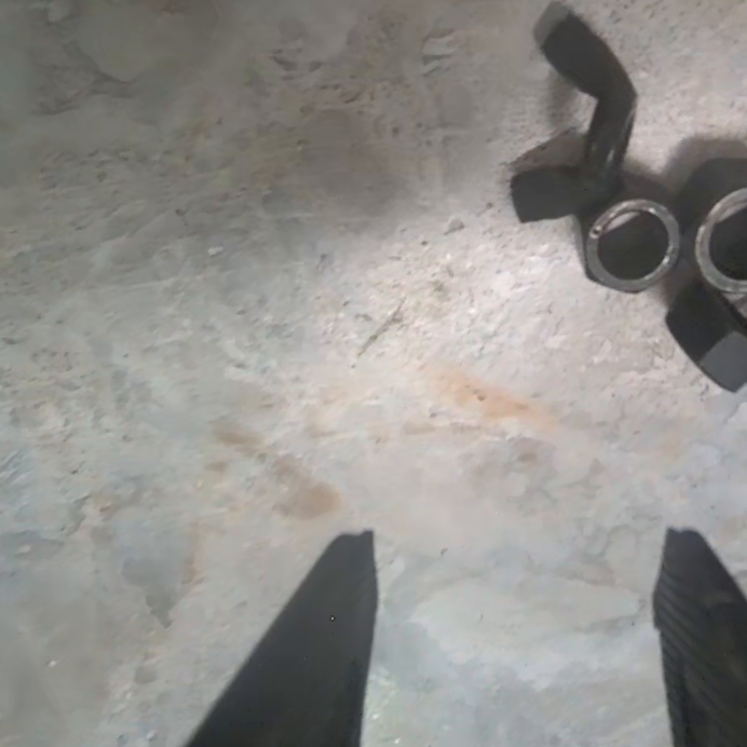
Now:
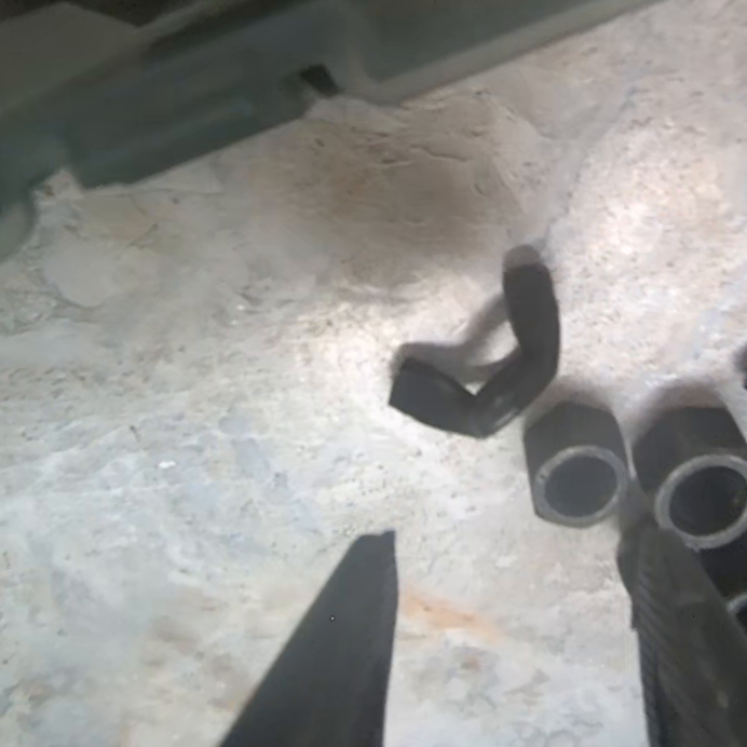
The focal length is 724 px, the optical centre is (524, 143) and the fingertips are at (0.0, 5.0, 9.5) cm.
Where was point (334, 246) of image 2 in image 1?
[361, 1]
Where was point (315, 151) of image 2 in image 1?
out of view
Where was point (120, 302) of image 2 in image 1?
[156, 74]
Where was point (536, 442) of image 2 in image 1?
[583, 203]
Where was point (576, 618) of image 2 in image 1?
[629, 401]
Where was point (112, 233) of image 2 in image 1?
out of view
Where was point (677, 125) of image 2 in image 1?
out of view
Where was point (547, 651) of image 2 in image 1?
[603, 439]
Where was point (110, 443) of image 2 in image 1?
[158, 229]
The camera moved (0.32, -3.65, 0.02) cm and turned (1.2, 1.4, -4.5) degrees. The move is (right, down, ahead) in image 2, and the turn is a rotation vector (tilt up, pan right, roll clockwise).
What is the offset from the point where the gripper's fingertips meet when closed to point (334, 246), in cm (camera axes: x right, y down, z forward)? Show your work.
Match in image 1: (361, 1)
Lens distortion: small
With the camera's turn undone = (361, 1) rotated by (-1.2, -1.4, 4.5) degrees = (354, 3)
Disparity in y = 3 - 246 = -243 px
Pixels from centre = 3 - 143 = -140 px
Depth = (focal length * move down - pixels from centre * move ahead) / disparity = (724 * (-3.65) - (-140) * 0.02) / (-243) = (-2642.6 - (-2.8)) / (-243) = -2639.8 / (-243) = 10.9 cm
Right of the camera ~ -2.9 cm
Down from the camera ~ 1.4 cm
From the fingertips = (right, down, depth) - fingertips = (-2.9, 1.4, 10.9) - (0.0, 5.0, 9.5) = (-2.9, -3.6, 1.4) cm
Between the fingers? no
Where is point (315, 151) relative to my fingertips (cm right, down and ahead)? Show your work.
Match in image 1: out of view, so can't triangulate
Depth ~ 11.0 cm
Right of the camera = (x - centre x) * depth / focal length = (315 - 524) * 11.0 / 724 = -3.2 cm
Down from the camera = (y - centre y) * depth / focal length = (151 - 143) * 11.0 / 724 = 0.1 cm
From the fingertips = (right, down, depth) - fingertips = (-3.2, 0.1, 11.0) - (0.0, 5.0, 9.5) = (-3.2, -4.9, 1.5) cm
Between the fingers? no
